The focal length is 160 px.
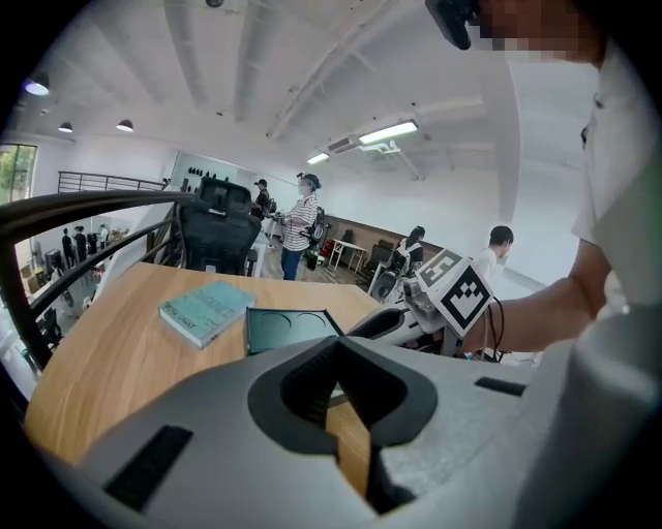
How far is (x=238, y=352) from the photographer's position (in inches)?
11.99

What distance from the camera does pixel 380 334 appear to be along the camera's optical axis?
181mm

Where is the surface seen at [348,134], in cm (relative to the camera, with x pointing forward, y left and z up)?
(316.6, -37.2, 306.5)

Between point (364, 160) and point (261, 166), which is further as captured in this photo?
point (261, 166)

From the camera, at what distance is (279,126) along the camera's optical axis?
3.44m

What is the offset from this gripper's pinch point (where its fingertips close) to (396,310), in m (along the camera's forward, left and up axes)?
(0.096, -0.082, -0.017)

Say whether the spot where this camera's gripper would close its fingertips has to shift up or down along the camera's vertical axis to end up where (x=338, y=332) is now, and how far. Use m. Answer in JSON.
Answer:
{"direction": "down", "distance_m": 0.144}

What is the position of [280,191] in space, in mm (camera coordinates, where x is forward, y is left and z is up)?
(5170, 1857, 2490)

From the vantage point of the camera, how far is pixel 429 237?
9.418ft

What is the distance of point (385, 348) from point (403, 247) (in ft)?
8.23

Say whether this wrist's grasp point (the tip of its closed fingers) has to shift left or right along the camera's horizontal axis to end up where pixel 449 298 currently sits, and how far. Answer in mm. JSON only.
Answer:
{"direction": "right", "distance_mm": 108}

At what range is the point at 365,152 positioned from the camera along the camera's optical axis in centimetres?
313.2

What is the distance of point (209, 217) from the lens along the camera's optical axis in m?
0.73

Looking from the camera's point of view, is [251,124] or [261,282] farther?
[251,124]

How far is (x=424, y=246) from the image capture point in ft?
9.71

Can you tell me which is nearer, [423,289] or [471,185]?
[423,289]

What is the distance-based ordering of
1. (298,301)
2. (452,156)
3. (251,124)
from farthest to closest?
(251,124) > (452,156) > (298,301)

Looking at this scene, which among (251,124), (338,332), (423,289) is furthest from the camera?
(251,124)

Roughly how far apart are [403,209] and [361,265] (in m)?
1.81

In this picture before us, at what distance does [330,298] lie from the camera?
2.485 ft

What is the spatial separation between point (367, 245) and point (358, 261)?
0.53 m

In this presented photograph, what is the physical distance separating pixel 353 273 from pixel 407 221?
194.3 cm

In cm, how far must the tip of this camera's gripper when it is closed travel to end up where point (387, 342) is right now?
8.9

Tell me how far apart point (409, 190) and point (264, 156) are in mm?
4731

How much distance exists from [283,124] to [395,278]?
4627 mm

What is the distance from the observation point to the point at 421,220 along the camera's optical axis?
3035 mm

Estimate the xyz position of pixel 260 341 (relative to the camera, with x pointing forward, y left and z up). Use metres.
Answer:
(0.291, 0.153, -0.171)
